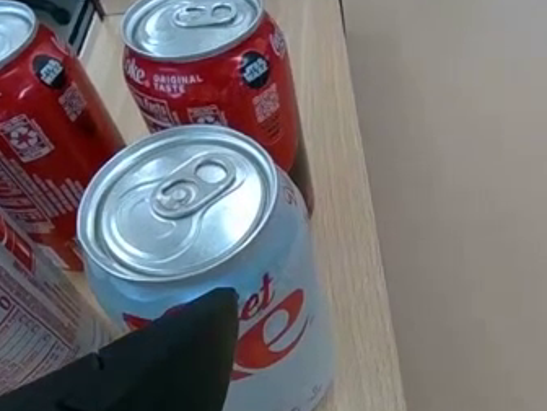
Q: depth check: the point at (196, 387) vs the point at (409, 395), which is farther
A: point at (409, 395)
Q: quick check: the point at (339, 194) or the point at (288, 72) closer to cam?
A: point at (288, 72)
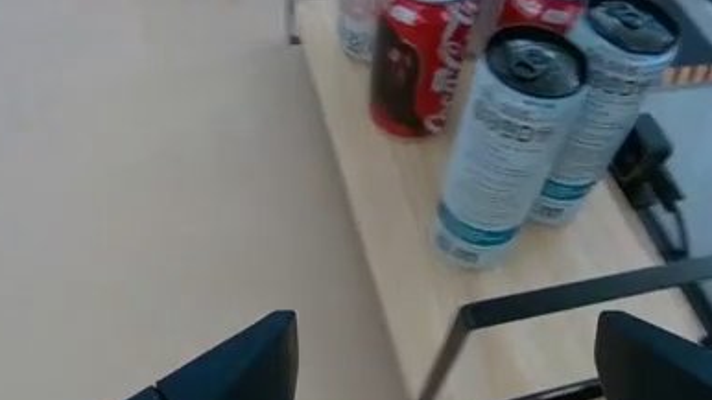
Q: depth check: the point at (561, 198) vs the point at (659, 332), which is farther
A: point at (561, 198)
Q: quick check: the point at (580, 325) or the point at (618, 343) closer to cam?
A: point at (618, 343)
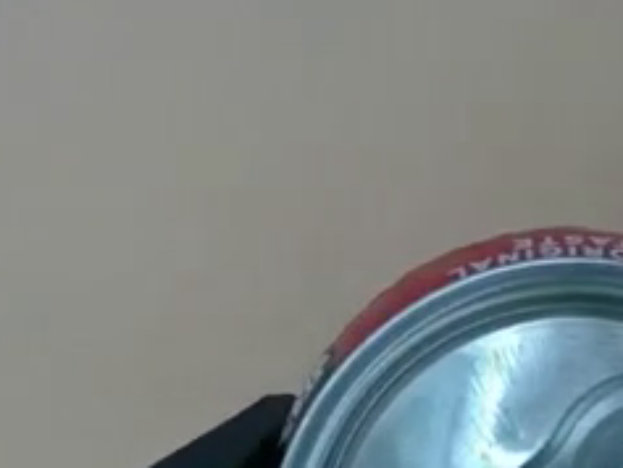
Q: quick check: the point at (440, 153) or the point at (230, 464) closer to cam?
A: point at (230, 464)
